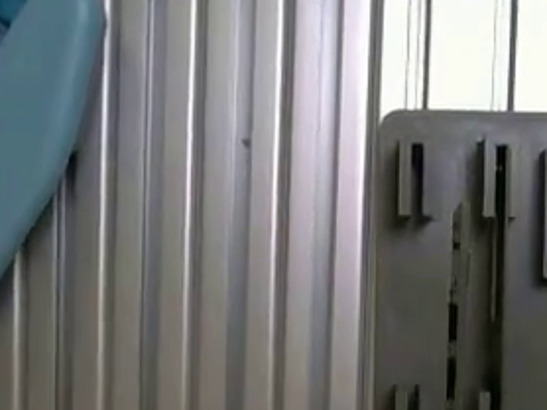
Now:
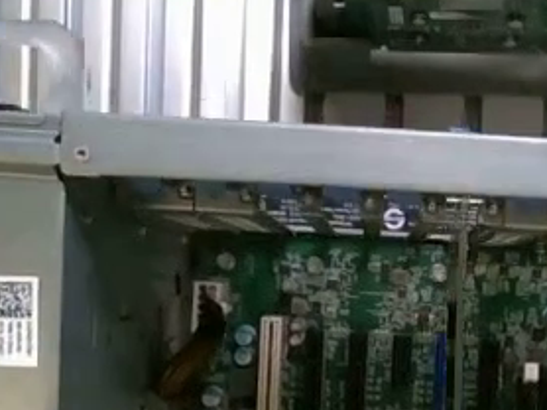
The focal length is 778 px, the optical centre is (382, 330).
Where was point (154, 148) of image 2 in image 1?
out of view
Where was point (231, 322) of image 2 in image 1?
out of view
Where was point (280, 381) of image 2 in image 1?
out of view
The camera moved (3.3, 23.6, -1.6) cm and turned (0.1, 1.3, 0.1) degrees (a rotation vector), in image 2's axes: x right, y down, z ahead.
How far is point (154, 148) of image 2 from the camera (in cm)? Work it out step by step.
Same point in image 1: out of view, so can't triangulate
Depth by eye ≈ 21.4 cm
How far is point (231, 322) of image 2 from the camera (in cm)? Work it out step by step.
Same point in image 1: out of view, so can't triangulate
Depth by eye ≈ 36.9 cm
